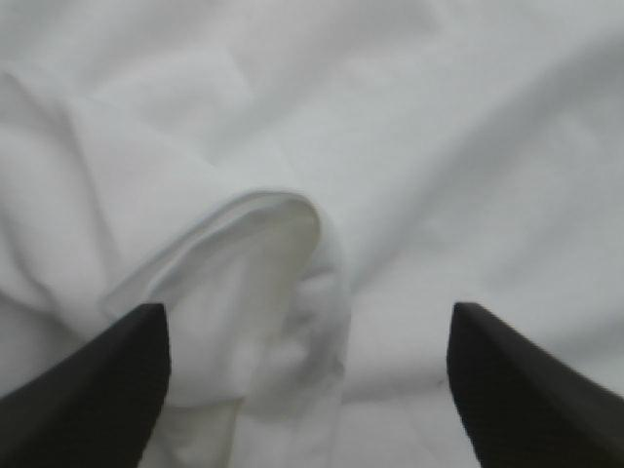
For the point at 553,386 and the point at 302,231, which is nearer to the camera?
the point at 553,386

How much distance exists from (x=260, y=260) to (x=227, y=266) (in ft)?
0.042

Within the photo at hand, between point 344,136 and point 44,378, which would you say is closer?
point 44,378

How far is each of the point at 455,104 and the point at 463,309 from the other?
10.9cm

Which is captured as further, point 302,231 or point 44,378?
point 302,231

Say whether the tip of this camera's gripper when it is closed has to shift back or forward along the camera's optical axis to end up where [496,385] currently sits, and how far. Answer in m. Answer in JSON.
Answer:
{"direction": "back", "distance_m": 0.026}

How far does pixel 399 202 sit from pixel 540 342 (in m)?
0.087

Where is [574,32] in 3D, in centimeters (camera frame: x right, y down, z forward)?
(11.0, -7.3, 20.1)

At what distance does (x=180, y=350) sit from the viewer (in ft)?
0.563

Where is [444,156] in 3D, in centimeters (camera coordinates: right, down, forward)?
(5.5, -2.2, 19.6)

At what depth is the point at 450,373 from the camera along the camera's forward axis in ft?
0.390

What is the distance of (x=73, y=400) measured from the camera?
0.076 m

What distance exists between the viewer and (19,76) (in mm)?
167

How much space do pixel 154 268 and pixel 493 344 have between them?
121 mm

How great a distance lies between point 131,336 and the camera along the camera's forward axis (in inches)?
3.82

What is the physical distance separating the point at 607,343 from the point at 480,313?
14.3 cm

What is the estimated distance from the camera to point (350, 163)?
191 mm

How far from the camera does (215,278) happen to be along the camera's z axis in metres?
0.183

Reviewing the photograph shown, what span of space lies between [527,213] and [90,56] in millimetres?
181

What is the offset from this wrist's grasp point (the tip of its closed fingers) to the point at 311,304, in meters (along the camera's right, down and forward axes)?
(0.000, 0.004, 0.061)

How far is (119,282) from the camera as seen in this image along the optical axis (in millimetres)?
171

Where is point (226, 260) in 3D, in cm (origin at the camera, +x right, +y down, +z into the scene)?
(-3.1, 1.9, 18.4)

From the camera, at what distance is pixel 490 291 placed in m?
0.204

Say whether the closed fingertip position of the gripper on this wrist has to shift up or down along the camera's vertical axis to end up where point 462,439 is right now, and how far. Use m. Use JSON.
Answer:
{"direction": "down", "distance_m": 0.068}

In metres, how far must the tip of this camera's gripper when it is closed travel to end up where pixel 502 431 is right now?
0.046
